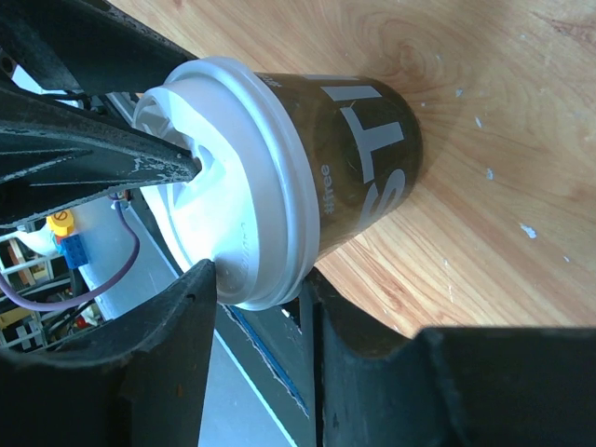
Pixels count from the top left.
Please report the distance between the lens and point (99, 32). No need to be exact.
13 centimetres.
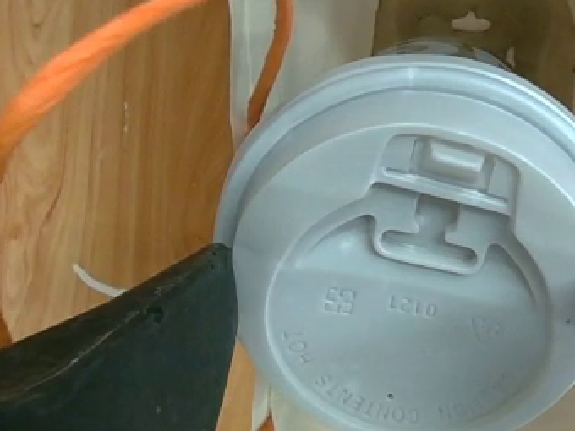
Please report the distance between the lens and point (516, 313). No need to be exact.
14 centimetres.
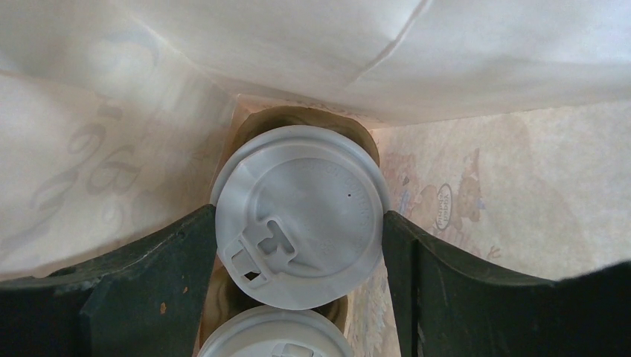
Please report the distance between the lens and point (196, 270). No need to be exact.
12 centimetres.
